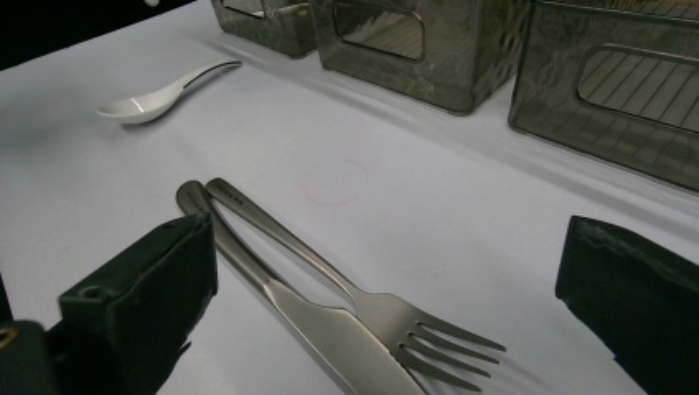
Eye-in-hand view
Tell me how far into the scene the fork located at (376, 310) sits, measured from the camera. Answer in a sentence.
The fork located at (376, 310) appears at a camera distance of 15.4 centimetres.
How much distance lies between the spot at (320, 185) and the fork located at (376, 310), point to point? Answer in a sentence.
The estimated distance from the fork located at (376, 310) to the spot at (320, 185) is 8.8 centimetres.
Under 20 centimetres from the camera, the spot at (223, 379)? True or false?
true
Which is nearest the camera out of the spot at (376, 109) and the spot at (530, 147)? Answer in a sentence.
Of the spot at (530, 147) and the spot at (376, 109), the one nearer the lens is the spot at (530, 147).
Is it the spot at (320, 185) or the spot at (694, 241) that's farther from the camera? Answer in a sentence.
Of the spot at (320, 185) and the spot at (694, 241), the one sitting further away is the spot at (320, 185).
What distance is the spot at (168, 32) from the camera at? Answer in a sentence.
Relative to the camera, the spot at (168, 32) sits at a depth of 45.4 centimetres.
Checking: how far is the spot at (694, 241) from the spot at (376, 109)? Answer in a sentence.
The distance separating the spot at (694, 241) and the spot at (376, 109) is roughly 18.8 centimetres.
